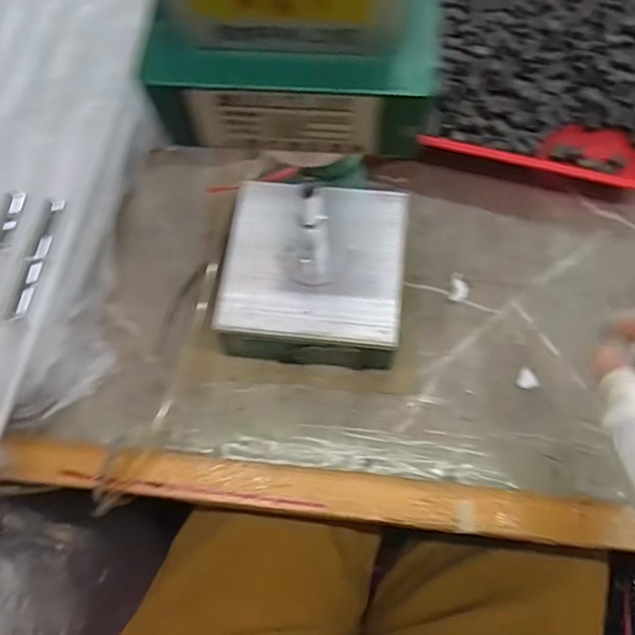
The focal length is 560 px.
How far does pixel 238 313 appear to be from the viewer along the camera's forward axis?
0.376 m

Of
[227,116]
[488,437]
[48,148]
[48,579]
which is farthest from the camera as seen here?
[48,579]

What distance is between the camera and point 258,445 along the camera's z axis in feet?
1.279

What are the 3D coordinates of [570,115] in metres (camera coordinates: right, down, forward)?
(0.208, -0.166, 0.462)

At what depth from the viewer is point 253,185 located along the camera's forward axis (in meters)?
0.405

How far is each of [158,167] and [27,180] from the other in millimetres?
103

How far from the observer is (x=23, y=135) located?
1.451 feet

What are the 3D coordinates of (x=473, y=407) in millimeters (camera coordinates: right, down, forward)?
(111, 64, 399)

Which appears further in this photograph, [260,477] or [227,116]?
[260,477]

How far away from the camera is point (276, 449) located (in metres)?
0.388

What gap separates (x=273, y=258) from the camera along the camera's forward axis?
0.393 meters

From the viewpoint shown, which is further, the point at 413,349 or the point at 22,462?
the point at 413,349

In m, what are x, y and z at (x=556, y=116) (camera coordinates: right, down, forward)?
(0.196, -0.166, 0.462)

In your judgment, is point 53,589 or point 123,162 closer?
point 123,162

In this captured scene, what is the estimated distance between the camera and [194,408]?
1.327 ft

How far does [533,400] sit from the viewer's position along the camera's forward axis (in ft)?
1.299

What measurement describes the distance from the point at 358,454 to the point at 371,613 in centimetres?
20.6

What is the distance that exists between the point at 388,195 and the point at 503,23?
20.5cm

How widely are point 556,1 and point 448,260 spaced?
25.3cm

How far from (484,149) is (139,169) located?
28.7 centimetres

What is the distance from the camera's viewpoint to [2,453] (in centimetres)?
35.0

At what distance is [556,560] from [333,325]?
276 mm

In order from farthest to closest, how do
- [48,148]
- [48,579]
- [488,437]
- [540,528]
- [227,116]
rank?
[48,579] > [48,148] > [488,437] > [540,528] > [227,116]
